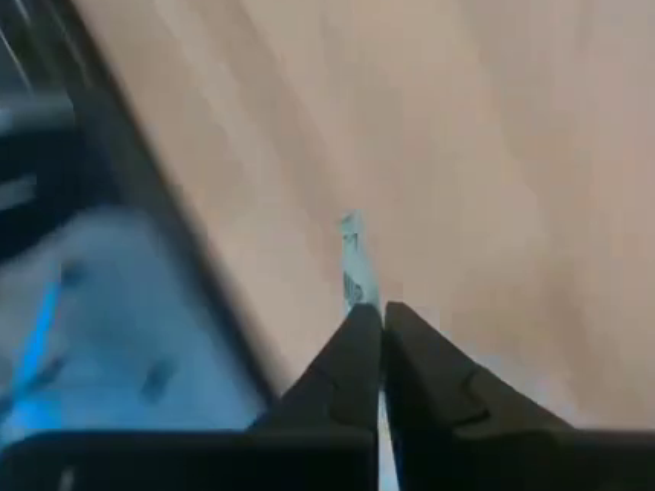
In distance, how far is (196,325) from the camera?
0.324 m

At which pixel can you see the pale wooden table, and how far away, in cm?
[574,147], 24.1 cm

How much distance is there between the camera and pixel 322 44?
256mm

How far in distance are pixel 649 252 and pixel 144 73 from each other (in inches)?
11.44

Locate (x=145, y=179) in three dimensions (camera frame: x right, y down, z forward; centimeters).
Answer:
(-11.1, -4.1, 30.2)

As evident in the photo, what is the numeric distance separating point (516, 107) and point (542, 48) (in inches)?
1.14

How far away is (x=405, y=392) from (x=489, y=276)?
20.9cm

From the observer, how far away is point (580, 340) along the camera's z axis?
0.881ft

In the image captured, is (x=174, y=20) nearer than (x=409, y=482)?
No

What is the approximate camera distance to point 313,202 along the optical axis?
0.283 m

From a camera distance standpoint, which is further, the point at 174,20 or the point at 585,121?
the point at 174,20

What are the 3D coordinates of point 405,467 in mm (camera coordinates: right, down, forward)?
(12, 35, 79)

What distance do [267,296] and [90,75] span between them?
0.537 feet

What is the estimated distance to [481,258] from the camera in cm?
26.9

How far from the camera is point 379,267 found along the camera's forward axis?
11.23 inches

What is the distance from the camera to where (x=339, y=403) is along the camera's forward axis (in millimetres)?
62

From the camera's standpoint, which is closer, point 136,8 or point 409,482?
point 409,482

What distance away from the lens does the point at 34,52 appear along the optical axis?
0.853 feet
